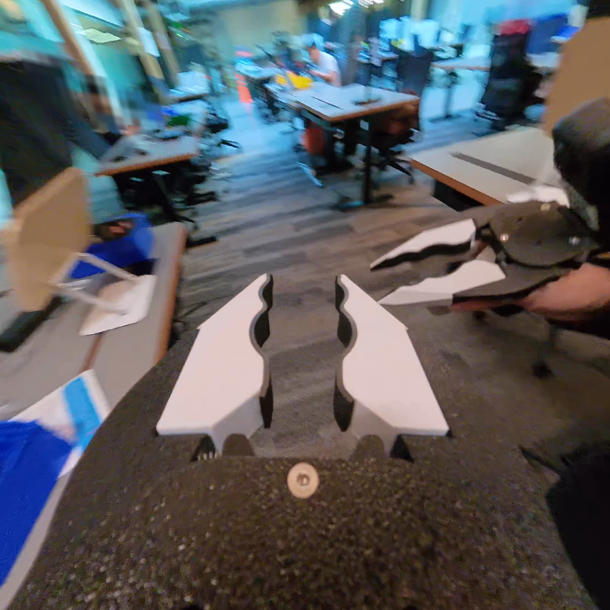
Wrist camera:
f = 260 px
Input: How far does pixel (456, 566) lie from the point of view of this shot in millimetres? Leave out the unit.
Output: 40
Input: Say whether pixel (281, 153) is located less than 6000 millimetres from the camera that shot this. Write 1 for yes and 0 for no.
Output: 1
Input: Which is nearest the camera out of pixel (452, 410) and pixel (265, 441)?
Output: pixel (452, 410)
Input: Guess how far pixel (264, 449) is from the lens. (Unit: millimetres) Leave out the unit.
Output: 1122
Input: From the camera's viewpoint, is pixel (107, 142) closer in than pixel (607, 270)? Write 1 for yes and 0 for no.
Output: 0
Input: Estimate how far pixel (107, 142) lies from pixel (456, 566) in the physical scene. (Unit: millimetres) Leave out the unit.
Output: 3290
